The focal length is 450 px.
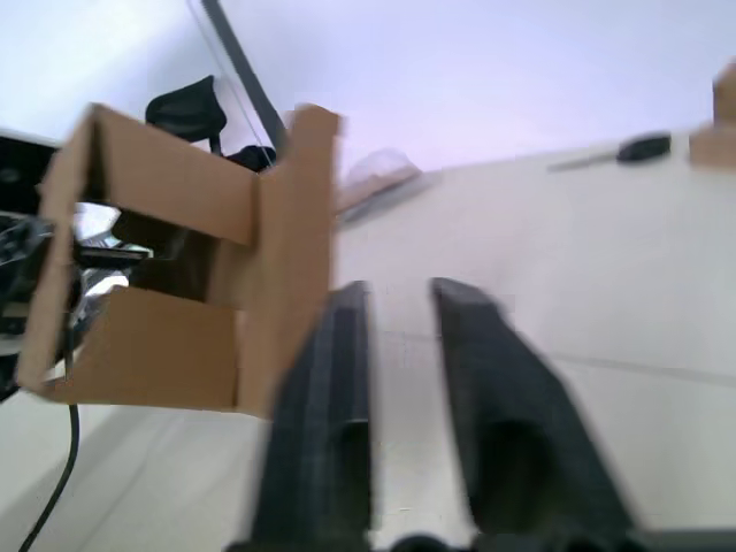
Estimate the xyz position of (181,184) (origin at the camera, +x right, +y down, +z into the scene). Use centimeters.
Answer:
(-6.5, -3.1, 16.1)

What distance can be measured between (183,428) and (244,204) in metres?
0.322

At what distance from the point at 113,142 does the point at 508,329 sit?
5.48 inches

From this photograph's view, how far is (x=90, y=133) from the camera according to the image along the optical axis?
15.1 centimetres

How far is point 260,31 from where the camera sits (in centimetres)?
88.2

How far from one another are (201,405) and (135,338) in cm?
3.2

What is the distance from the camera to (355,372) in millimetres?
68

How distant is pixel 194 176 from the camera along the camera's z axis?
0.540 ft

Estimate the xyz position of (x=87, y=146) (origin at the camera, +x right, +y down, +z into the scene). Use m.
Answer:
(-0.093, -0.042, 0.151)

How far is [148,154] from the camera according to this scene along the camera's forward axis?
15.6 centimetres

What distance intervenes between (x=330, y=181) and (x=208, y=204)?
0.047 meters

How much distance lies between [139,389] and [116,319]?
24 mm

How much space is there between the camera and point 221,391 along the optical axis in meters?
0.161

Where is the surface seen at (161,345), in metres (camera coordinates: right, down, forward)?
(-0.068, 0.025, 0.152)

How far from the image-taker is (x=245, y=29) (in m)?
0.893

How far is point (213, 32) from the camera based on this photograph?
925mm

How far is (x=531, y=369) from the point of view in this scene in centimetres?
7.0
